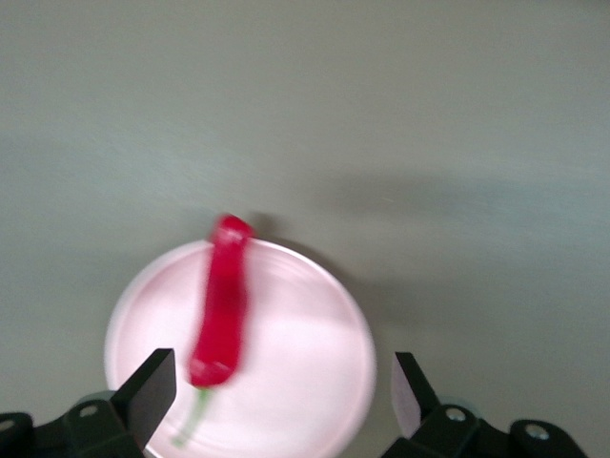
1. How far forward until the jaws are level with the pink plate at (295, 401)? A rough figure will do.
13 cm
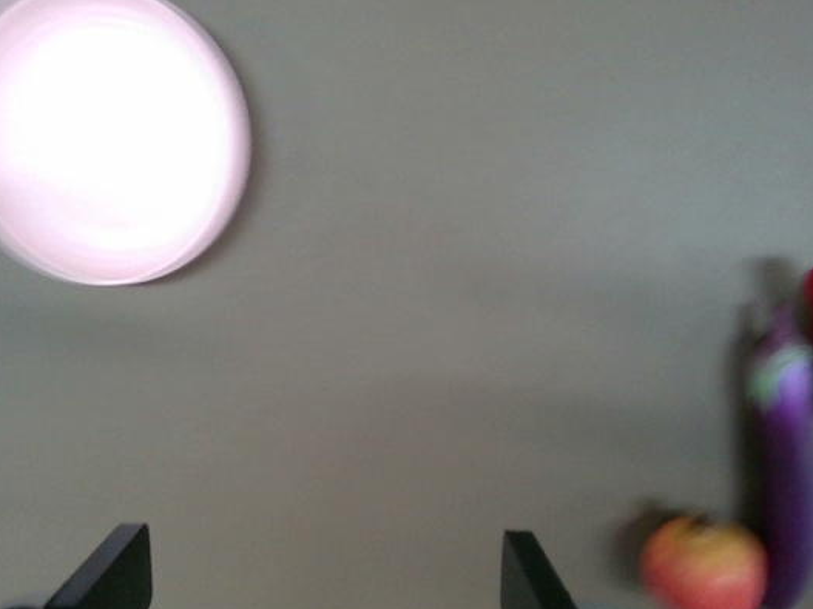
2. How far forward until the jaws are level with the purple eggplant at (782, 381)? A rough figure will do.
24 cm
